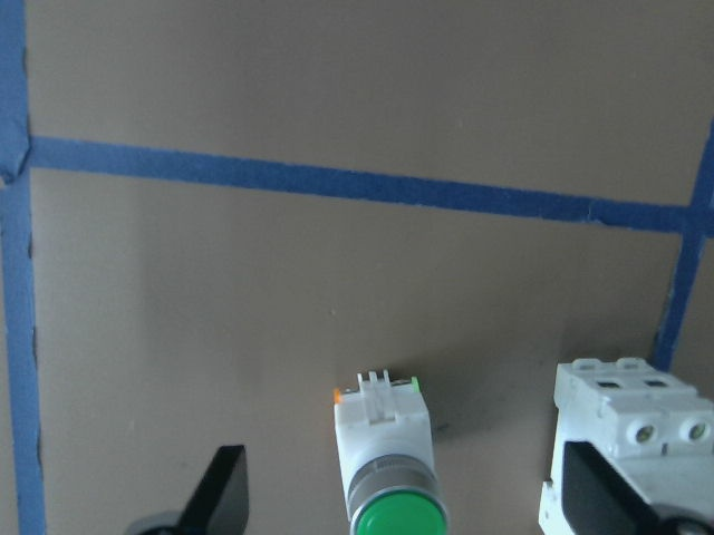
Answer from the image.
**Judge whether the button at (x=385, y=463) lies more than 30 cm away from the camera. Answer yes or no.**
No

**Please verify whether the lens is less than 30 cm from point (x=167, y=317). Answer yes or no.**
Yes

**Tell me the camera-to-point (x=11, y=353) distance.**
Approx. 18 cm

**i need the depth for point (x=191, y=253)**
Approx. 18 cm

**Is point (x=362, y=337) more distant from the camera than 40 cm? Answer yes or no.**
No

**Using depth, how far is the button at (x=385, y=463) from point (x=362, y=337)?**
Approx. 5 cm

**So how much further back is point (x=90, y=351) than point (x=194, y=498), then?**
Approx. 6 cm

